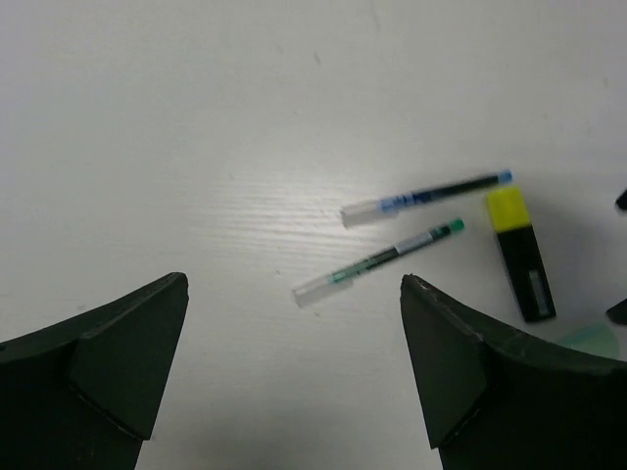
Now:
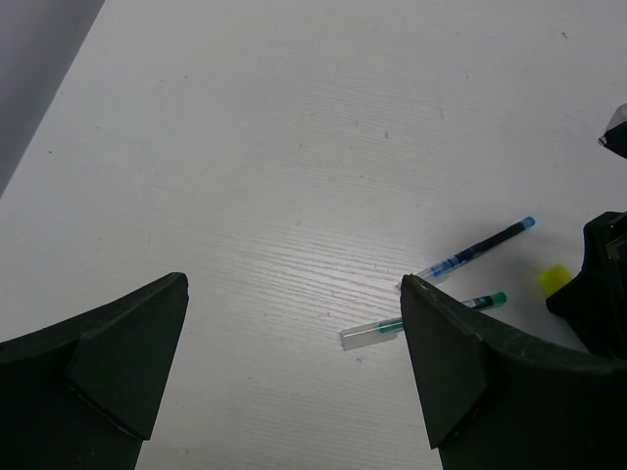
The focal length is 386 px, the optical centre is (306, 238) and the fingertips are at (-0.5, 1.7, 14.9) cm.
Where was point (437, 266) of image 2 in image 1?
[388, 201]
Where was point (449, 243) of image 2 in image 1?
[398, 175]
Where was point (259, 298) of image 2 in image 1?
[200, 266]
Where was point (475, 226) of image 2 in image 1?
[426, 157]
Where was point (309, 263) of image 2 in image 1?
[248, 221]
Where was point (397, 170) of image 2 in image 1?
[334, 101]
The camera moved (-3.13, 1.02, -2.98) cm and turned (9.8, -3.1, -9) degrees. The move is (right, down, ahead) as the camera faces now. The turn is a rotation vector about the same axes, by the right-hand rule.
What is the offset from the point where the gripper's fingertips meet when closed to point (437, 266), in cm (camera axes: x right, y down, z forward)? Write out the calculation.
In image 1: (388, 201)
Lens distortion: small
With the camera's turn undone = (388, 201) rotated by (-9.8, 3.1, 9) degrees = (410, 282)
Shift in x = 410 - 437 = -27 px
Pixels from centre = 410 - 306 = 104 px
Depth = (focal length * move right - pixels from centre * move ahead) / shift = (386 * (-3.13) - 104 * (-2.98)) / (-27) = (-1208.18 - (-309.92)) / (-27) = -898.26 / (-27) = 33.3 cm
Right of the camera = (x - centre x) * depth / focal length = (437 - 306) * 33.3 / 386 = 11.3 cm
Down from the camera = (y - centre y) * depth / focal length = (266 - 238) * 33.3 / 386 = 2.4 cm
From the fingertips = (right, down, depth) - fingertips = (11.3, 2.4, 33.3) - (-0.5, 1.7, 14.9) = (11.8, 0.7, 18.4) cm
Between the fingers? no
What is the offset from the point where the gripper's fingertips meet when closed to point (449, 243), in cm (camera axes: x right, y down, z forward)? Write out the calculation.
In image 1: (398, 175)
Lens distortion: small
With the camera's turn undone = (398, 175) rotated by (-9.8, 3.1, 9) degrees = (423, 258)
Shift in x = 423 - 449 = -26 px
Pixels from centre = 423 - 306 = 117 px
Depth = (focal length * move right - pixels from centre * move ahead) / shift = (386 * (-3.13) - 117 * (-2.98)) / (-26) = (-1208.18 - (-348.66)) / (-26) = -859.52 / (-26) = 33.1 cm
Right of the camera = (x - centre x) * depth / focal length = (449 - 306) * 33.1 / 386 = 12.3 cm
Down from the camera = (y - centre y) * depth / focal length = (243 - 238) * 33.1 / 386 = 0.4 cm
From the fingertips = (right, down, depth) - fingertips = (12.3, 0.4, 33.1) - (-0.5, 1.7, 14.9) = (12.8, -1.3, 18.2) cm
Between the fingers? no
